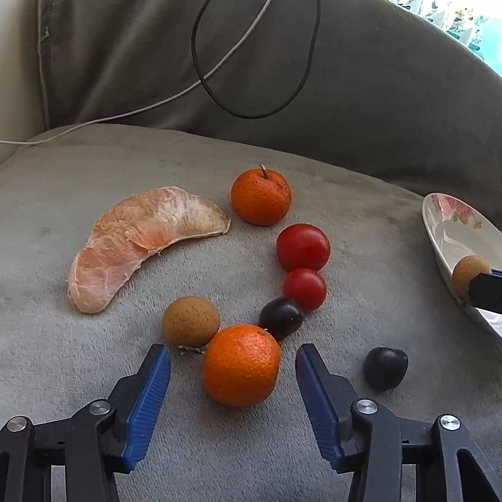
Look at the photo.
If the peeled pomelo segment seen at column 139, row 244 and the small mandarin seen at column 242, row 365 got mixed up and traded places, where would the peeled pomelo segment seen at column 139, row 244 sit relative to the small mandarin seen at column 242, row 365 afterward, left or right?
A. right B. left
A

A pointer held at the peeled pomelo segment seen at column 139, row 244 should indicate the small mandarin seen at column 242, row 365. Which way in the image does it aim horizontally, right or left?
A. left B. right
B

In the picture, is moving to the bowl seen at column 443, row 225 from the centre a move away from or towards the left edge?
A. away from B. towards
A

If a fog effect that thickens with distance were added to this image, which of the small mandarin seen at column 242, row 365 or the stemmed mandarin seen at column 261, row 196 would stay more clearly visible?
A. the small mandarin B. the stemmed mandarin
A

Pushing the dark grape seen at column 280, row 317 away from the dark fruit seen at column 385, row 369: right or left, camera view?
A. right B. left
B

